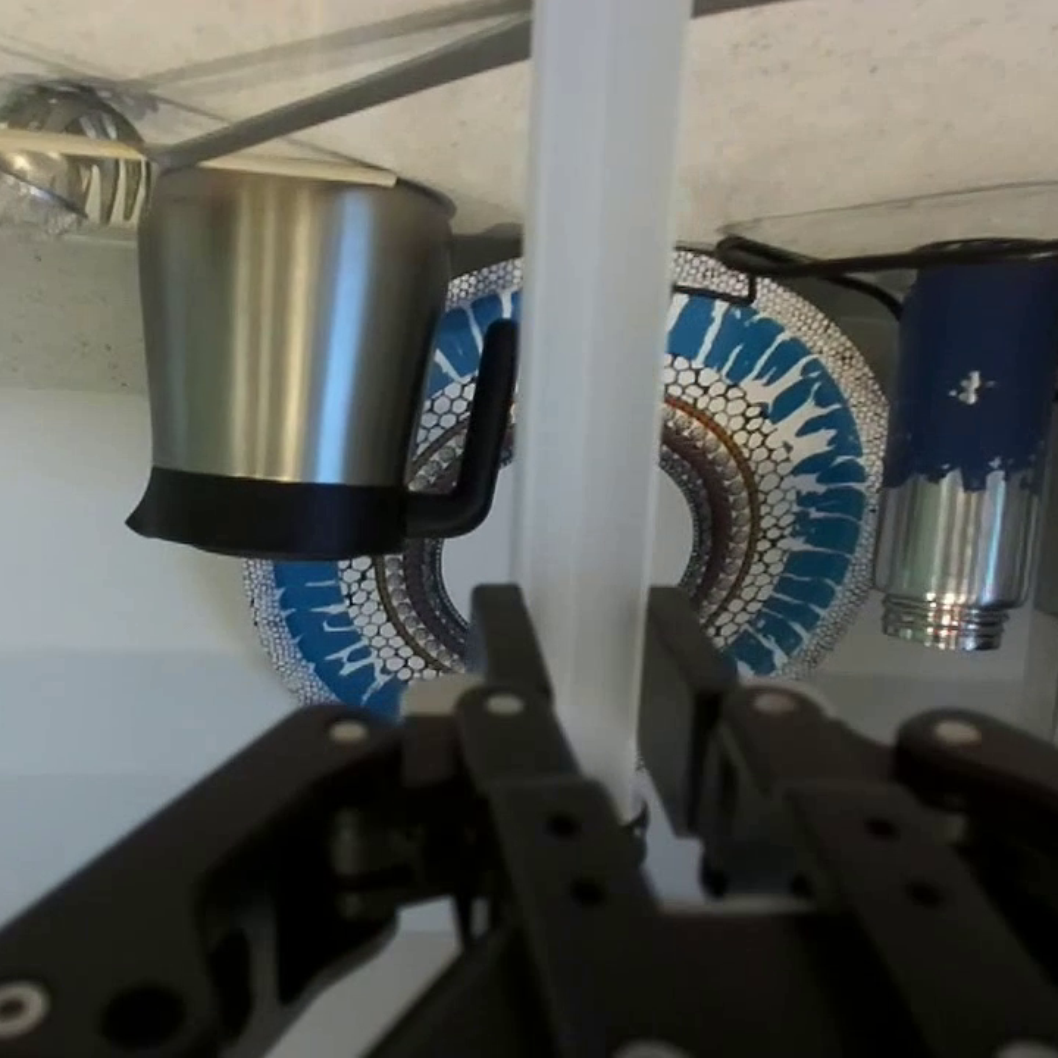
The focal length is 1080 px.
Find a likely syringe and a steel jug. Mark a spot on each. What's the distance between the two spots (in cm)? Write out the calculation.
Likely syringe: at (598, 369), depth: about 15.9 cm
Steel jug: at (275, 338), depth: about 47.7 cm
Offset in the image plane: about 9.9 cm
Depth offset = 47.7 - 15.9 = 31.8 cm
Straight-line distance = sqrt(offset in the image plane^2 + depth offset^2) = sqrt(9.9^2 + 31.8^2) = 33.3 cm
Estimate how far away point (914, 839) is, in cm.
9.5
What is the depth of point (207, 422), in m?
0.489
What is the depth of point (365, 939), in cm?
12.2
